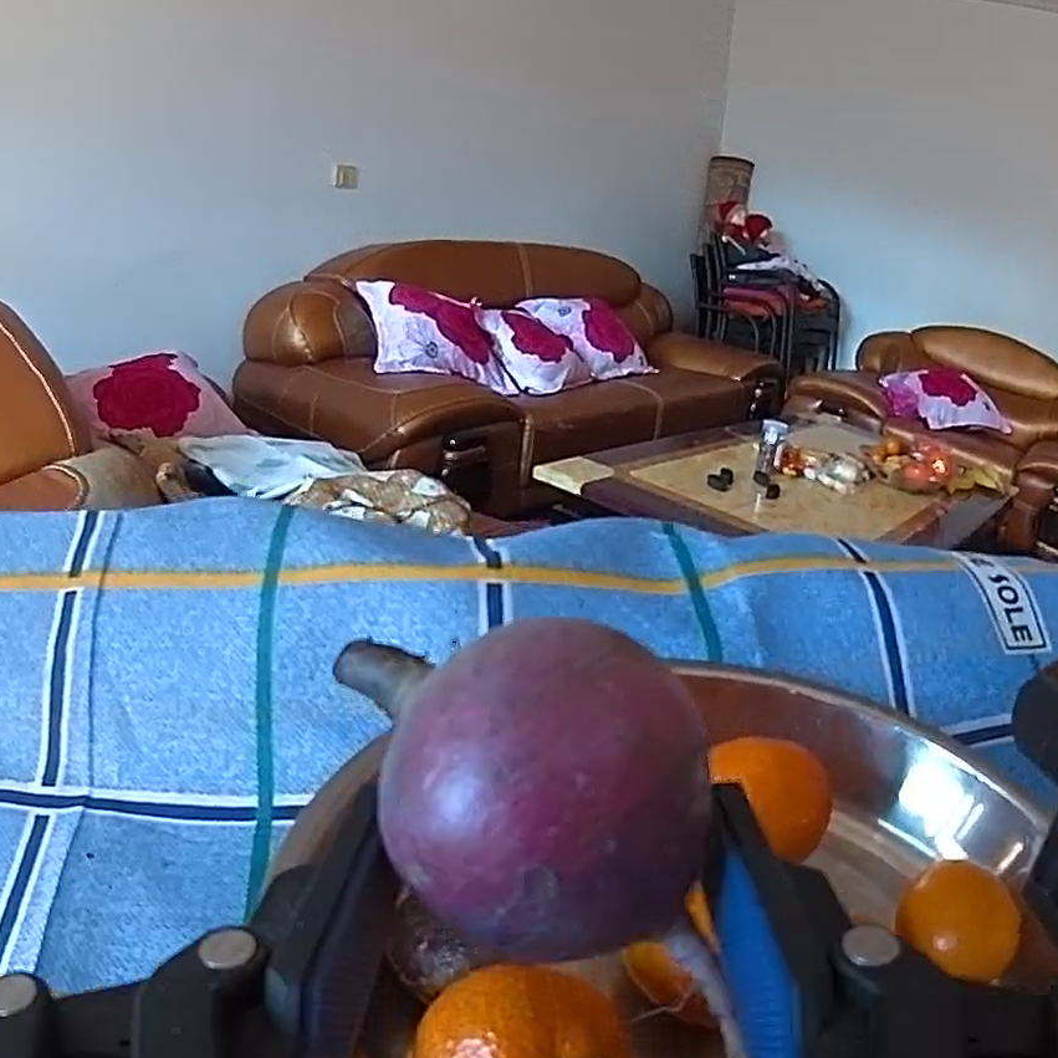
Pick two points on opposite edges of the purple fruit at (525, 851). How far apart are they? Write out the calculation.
Physical size ≈ 4.0 cm
Opposite edges: (395, 872), (710, 822)
Size in the image = sqrt((710 - 395)^2 + (872 - 822)^2) = 319 px
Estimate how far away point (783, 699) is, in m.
0.26
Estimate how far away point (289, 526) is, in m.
0.27
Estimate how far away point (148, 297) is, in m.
2.05
